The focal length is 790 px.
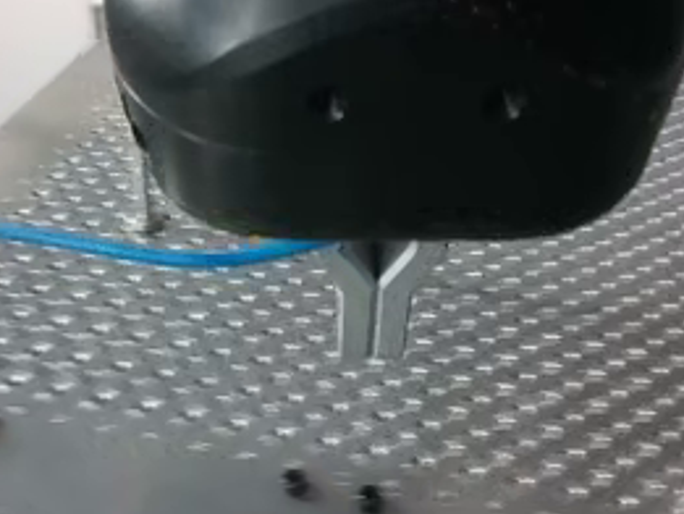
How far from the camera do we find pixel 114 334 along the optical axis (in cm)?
37.0

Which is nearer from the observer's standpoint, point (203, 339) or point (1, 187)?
point (203, 339)

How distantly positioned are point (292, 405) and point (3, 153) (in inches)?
10.77

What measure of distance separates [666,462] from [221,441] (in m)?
0.184

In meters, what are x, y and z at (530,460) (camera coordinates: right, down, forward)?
(0.078, 0.084, 0.329)

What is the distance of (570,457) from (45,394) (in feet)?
0.736

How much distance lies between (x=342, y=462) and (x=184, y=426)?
68 millimetres

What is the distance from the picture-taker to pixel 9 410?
0.328 meters

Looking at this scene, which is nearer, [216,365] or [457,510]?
[457,510]

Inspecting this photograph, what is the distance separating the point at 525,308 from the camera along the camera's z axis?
0.408 m

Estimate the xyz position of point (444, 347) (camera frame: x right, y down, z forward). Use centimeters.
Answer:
(4.9, 4.3, 38.1)

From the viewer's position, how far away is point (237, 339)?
1.226 ft

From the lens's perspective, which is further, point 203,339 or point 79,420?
point 203,339

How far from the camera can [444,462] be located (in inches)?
12.79

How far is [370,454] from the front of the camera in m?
0.327

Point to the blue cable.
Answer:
(9,234)

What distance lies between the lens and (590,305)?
0.415m

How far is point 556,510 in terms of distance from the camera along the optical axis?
31.1cm
